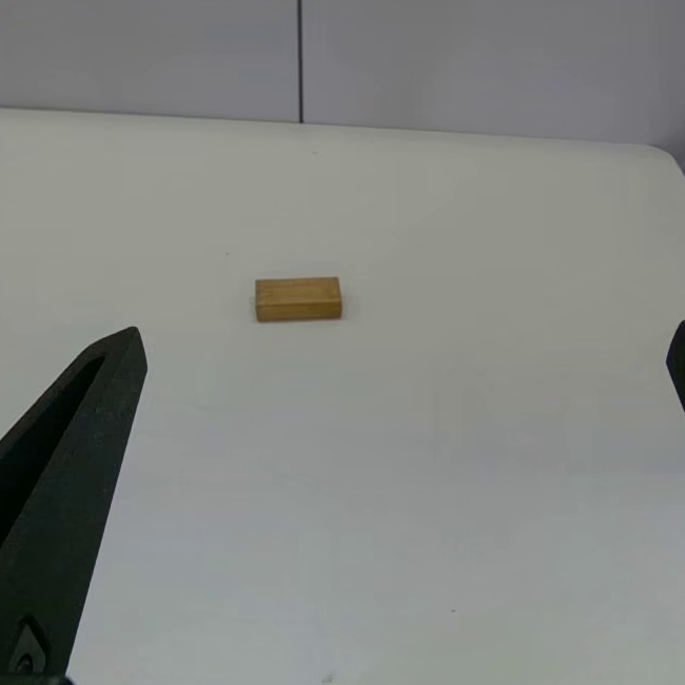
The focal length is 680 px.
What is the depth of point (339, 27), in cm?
60.6
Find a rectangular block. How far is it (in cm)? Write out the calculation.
Location: (298, 298)
Opposite edges: (254, 301), (341, 298)
Size in the image = √((341 - 254)² + (301 - 298)²) = 87 px
Actual size ≈ 5.8 cm
Depth = focal length · actual size / size in the image = 680 · 5.8 / 87 = 45.3 cm
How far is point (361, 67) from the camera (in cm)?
62.9
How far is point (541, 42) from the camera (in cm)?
60.0
